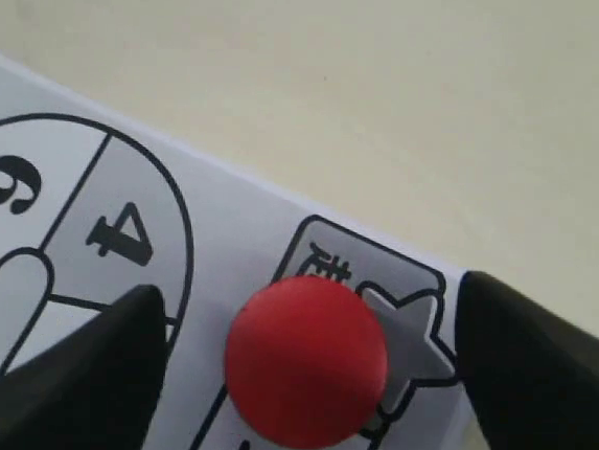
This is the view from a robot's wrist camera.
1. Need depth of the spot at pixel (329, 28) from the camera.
It's about 186 millimetres away.
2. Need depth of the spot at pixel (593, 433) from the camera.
It's about 70 millimetres away.
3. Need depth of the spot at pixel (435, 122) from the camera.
It's about 175 millimetres away.
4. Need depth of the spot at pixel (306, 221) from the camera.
It's about 170 millimetres away.
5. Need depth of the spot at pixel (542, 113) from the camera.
It's about 173 millimetres away.
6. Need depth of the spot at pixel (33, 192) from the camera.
It's about 179 millimetres away.
